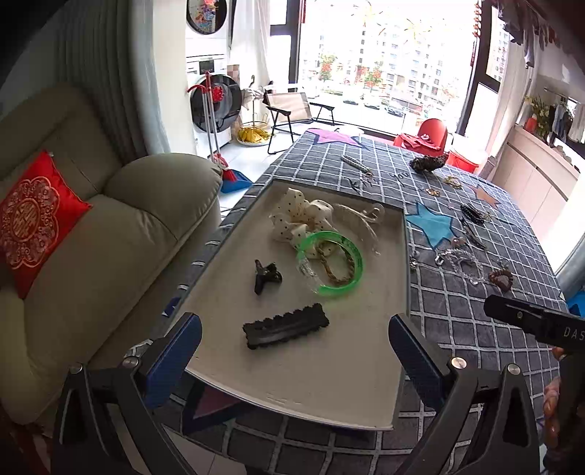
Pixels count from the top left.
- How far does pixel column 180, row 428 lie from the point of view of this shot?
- Approx. 13.4 centimetres.
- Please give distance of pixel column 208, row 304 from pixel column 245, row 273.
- Approx. 5.7 centimetres.
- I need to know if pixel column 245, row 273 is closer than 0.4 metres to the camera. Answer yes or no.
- Yes.
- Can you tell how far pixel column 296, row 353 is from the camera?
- Approx. 19.8 centimetres.
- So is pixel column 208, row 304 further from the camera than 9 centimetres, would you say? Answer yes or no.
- Yes.
